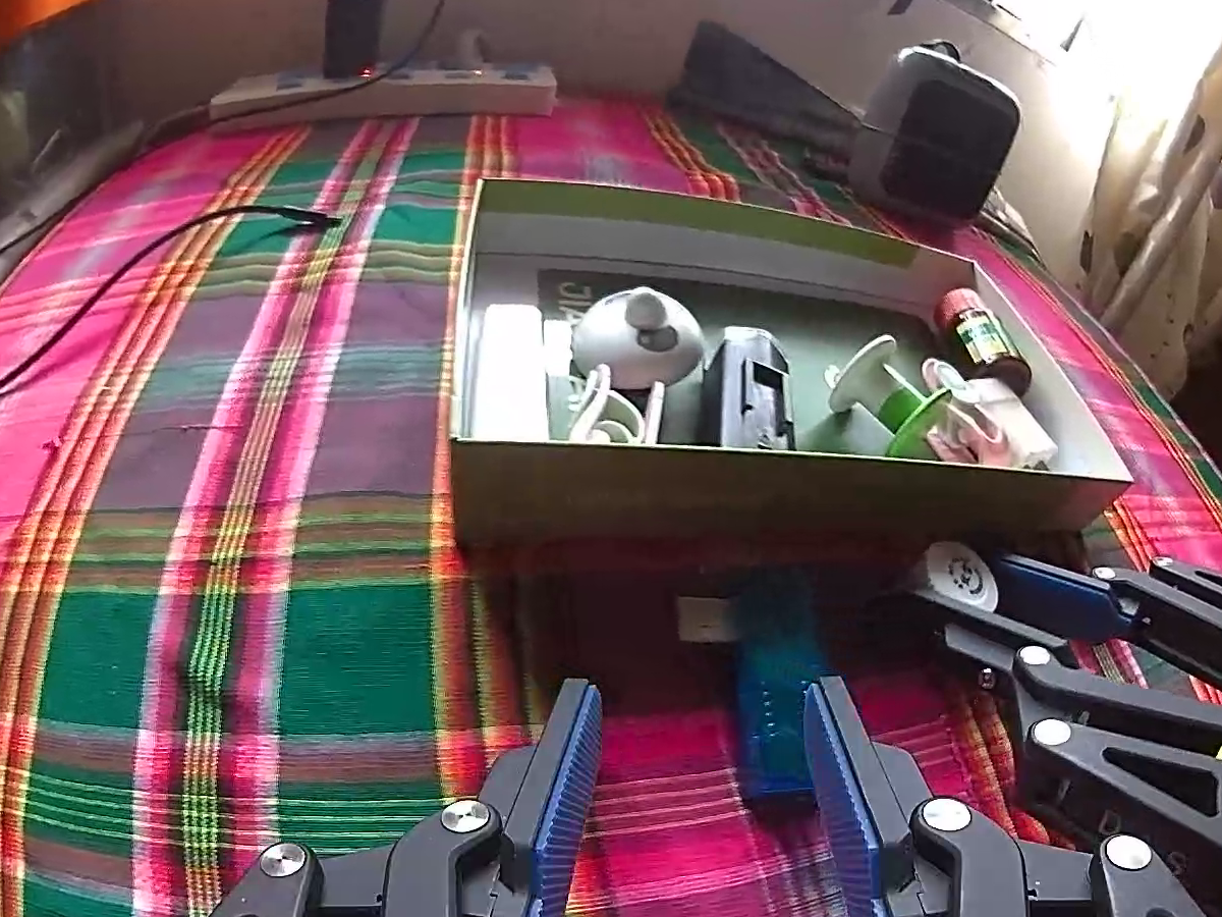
What width must the gripper clear to close on the white round gadget at [646, 335] in cm? Number only. 4.1
I need to know which is nearer the camera, the white power strip at [521, 87] or the white round gadget at [646, 335]. white round gadget
